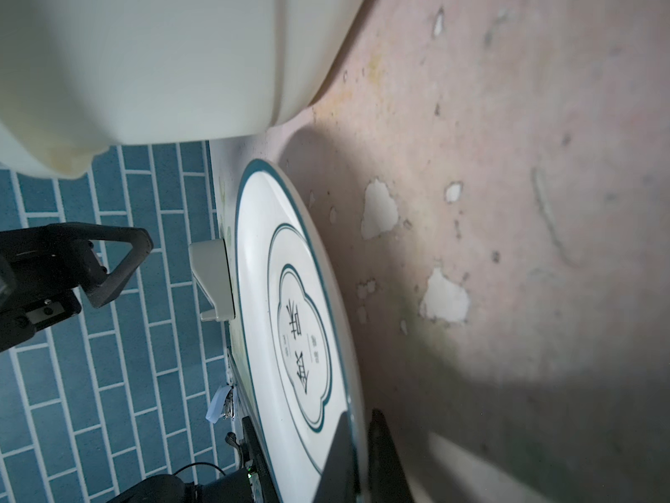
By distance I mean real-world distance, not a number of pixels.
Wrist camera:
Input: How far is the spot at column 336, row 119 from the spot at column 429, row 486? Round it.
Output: Estimated: 0.12 m.
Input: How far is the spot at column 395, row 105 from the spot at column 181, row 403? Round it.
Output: Estimated: 0.67 m.
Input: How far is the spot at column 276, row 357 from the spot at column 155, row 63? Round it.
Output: Estimated: 0.16 m.
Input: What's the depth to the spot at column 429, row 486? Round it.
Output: About 0.08 m.
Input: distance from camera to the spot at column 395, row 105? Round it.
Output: 0.08 m or so.
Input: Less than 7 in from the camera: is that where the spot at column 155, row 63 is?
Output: yes
